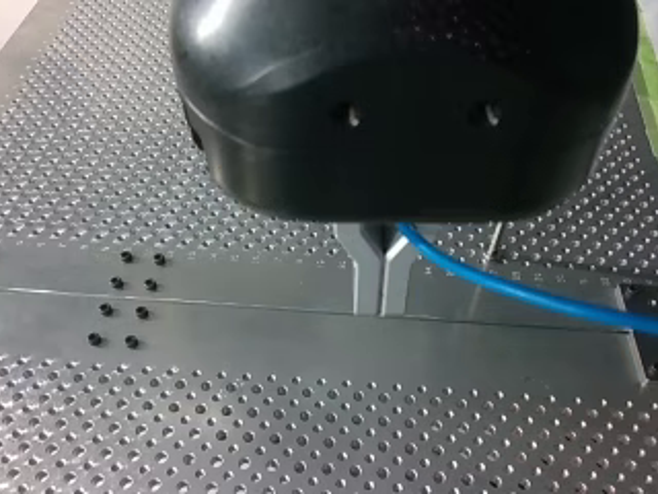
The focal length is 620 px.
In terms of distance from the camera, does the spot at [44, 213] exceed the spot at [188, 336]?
Yes.

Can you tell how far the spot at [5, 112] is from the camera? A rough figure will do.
72 centimeters.

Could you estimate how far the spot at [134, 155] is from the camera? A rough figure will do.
68 centimeters.

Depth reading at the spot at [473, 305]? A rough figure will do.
55 centimeters.

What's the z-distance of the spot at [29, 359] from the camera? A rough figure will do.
50 centimeters.

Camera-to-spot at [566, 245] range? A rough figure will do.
59 centimeters.

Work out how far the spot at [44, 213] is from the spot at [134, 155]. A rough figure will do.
11 centimeters.

